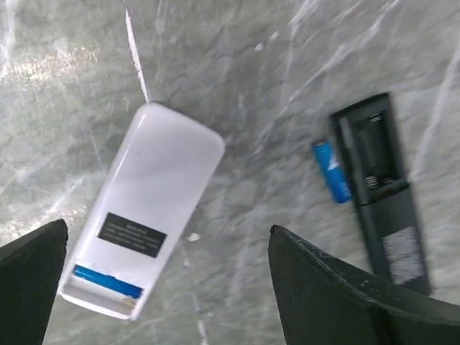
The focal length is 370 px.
**Pushing the open-backed black remote from its right side in the image, would it travel toward the middle or the edge of the photo?
(a) the middle
(b) the edge**
a

**If the photo were mistakenly rotated 180 degrees and then flipped left-to-right, which side of centre would the blue battery at 333,170 be on, left or right?
(a) right
(b) left**
a

**The blue battery at 333,170 gets reached by a sideways scan starting at the image centre if the scan goes which way, right or left?
(a) left
(b) right**
b

**From the camera's view, does the open-backed black remote add to the count of things on the gripper's right side?
(a) yes
(b) no**
a

